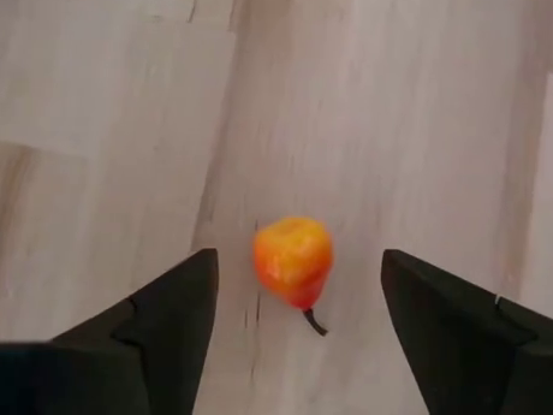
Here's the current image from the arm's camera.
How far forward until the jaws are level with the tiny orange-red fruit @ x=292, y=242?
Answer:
The fingertips would come level with the tiny orange-red fruit @ x=292, y=242 after a forward move of 25 millimetres.
